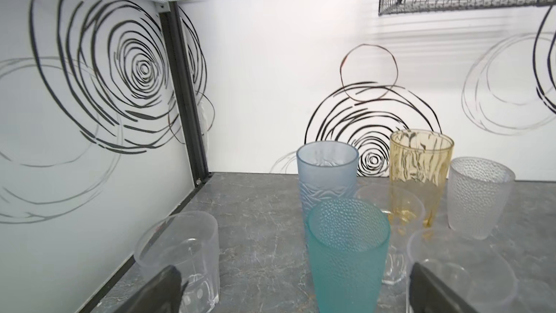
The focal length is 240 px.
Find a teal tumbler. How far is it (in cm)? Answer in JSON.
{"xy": [347, 224], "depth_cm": 27.9}
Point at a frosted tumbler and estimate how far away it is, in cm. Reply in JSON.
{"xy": [180, 243], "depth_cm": 30.8}
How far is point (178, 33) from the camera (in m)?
0.532
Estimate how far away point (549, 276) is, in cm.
30.4
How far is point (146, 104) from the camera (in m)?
0.475
